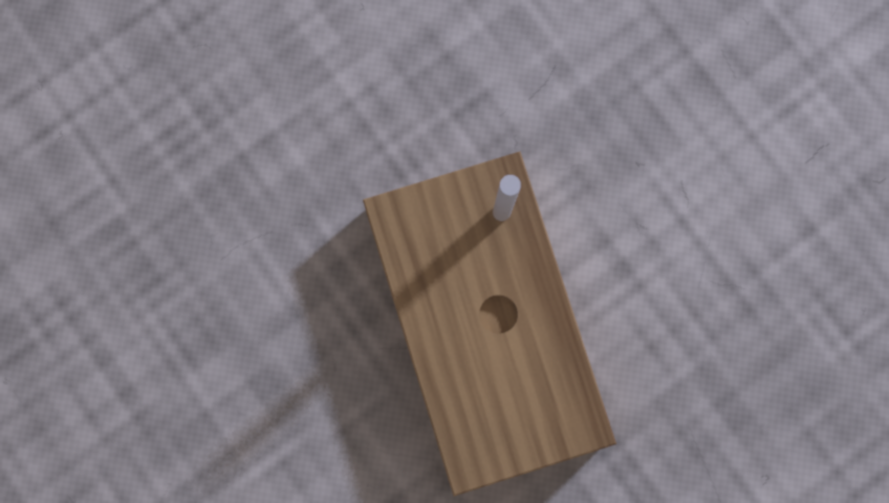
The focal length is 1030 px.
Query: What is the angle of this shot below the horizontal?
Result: 83 degrees
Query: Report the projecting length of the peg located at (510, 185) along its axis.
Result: 3.9 cm
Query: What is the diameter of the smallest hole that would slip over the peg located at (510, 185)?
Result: 0.5 cm
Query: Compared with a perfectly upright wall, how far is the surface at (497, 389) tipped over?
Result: 90 degrees
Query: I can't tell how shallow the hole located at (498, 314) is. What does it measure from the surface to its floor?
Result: 0.3 cm
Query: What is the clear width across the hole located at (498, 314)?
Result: 1.1 cm
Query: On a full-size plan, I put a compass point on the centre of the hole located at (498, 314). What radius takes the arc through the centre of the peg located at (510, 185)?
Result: 2.8 cm
